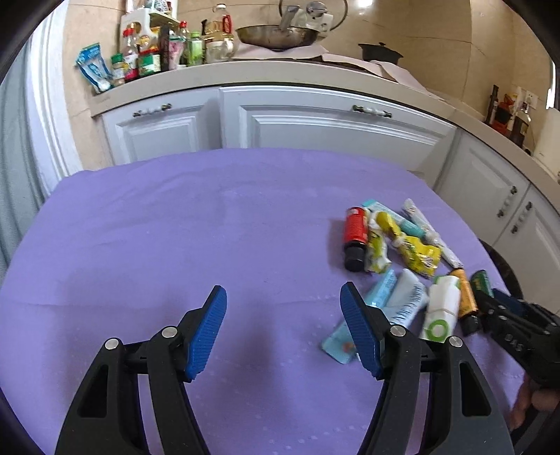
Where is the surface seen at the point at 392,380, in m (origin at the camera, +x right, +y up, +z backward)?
(0.034, -0.045, -0.048)

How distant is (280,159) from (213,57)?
0.509 metres

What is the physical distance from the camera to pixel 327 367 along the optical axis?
12.6 cm

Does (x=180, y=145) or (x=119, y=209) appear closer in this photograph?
(x=119, y=209)

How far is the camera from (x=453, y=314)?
0.126 m

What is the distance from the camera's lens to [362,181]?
0.307 m

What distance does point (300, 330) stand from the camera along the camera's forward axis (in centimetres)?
14.6

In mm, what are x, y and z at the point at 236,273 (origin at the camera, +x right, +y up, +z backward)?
(-40, -33, -179)

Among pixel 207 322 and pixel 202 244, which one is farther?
pixel 202 244

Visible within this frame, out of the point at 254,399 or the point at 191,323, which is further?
the point at 254,399

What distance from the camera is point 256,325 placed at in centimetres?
14.7

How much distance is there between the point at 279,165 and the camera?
318mm

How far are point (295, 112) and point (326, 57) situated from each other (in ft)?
0.757

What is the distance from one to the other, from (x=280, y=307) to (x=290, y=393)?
67mm

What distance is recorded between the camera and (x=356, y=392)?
111 millimetres

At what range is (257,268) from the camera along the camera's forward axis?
0.185m

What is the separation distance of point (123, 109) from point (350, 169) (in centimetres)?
61.0

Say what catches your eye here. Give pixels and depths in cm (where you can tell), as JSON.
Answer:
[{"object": "purple tablecloth", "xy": [158, 228], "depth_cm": 21.0}, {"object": "red bottle", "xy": [355, 231], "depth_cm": 19.6}, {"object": "pan", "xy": [277, 35]}]
